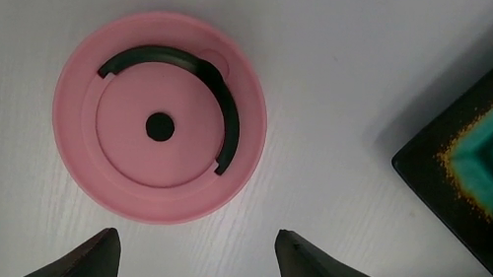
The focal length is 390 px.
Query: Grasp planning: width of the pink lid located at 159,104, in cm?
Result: roughly 12 cm
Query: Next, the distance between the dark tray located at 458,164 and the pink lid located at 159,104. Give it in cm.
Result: roughly 19 cm
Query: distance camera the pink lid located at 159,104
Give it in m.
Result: roughly 0.22 m
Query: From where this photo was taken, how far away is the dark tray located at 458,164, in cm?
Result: roughly 24 cm
